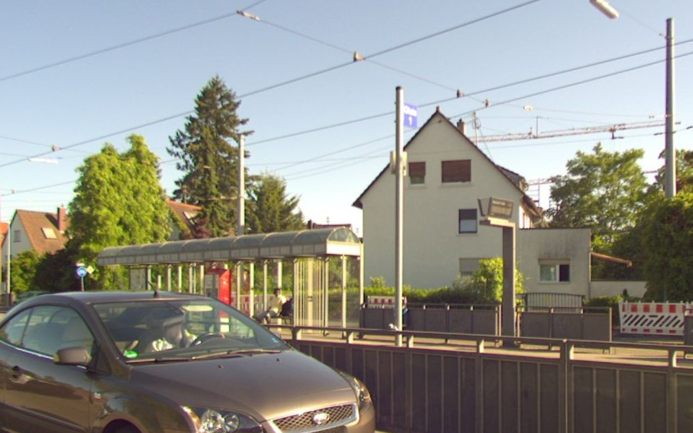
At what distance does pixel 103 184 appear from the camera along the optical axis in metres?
50.0

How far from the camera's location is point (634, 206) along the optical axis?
5805 cm

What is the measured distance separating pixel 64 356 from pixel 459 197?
35770mm

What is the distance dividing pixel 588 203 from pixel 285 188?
29.3m

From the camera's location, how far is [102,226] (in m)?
50.8

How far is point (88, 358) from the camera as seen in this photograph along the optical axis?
455cm

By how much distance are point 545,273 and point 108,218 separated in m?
29.9

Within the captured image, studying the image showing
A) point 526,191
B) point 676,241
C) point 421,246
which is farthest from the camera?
point 526,191

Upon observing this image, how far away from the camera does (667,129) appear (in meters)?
23.0

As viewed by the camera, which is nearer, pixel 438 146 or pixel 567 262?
pixel 567 262

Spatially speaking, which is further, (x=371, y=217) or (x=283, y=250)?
(x=371, y=217)

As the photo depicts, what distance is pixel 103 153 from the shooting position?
5428 cm

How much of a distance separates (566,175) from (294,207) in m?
26.2

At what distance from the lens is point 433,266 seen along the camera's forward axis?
3934cm

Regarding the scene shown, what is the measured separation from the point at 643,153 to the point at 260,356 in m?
57.4

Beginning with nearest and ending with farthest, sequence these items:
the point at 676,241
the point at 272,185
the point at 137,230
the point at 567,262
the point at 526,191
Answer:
the point at 676,241, the point at 567,262, the point at 526,191, the point at 137,230, the point at 272,185

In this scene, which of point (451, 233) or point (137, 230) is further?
point (137, 230)

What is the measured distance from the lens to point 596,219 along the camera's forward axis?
56003mm

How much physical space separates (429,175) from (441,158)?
119cm

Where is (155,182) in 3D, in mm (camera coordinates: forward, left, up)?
(54942, 14833, 2529)

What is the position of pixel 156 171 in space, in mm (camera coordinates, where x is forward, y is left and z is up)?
(55392, 14846, 3384)

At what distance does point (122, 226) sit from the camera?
169 ft

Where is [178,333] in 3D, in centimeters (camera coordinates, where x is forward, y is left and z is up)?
(595, 144, -98)
